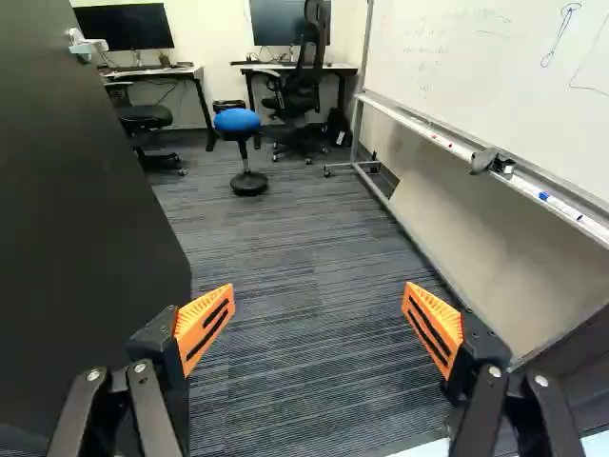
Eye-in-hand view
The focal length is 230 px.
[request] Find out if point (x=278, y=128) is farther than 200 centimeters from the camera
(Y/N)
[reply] Y
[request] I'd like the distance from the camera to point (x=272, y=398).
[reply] 82.6 centimeters
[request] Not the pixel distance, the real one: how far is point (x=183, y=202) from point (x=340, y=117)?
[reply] 210.8 centimeters
